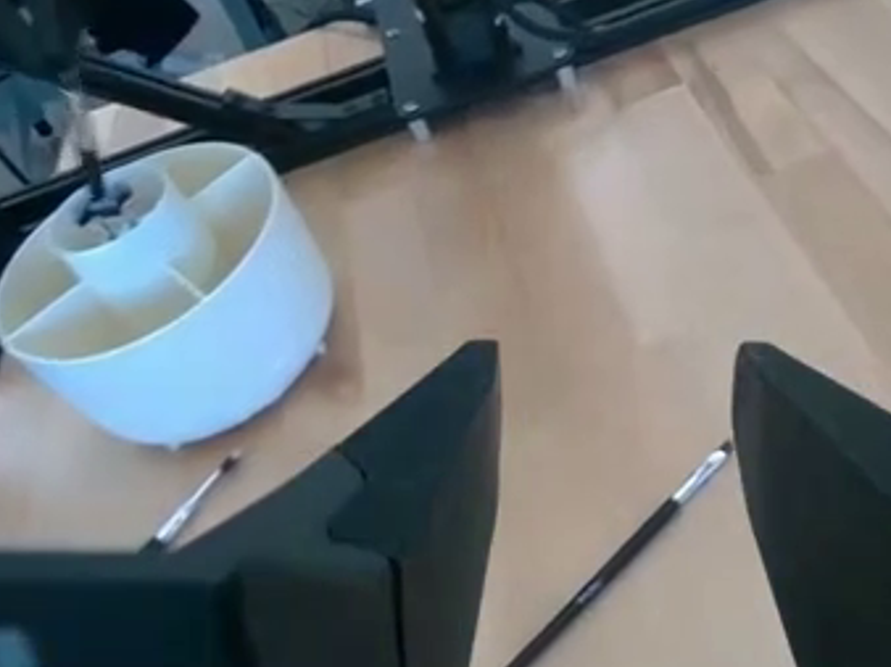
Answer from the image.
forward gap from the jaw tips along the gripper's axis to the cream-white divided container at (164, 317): 0.277m
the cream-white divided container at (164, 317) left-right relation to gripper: left
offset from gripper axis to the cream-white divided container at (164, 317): left 0.192m, then down 0.120m
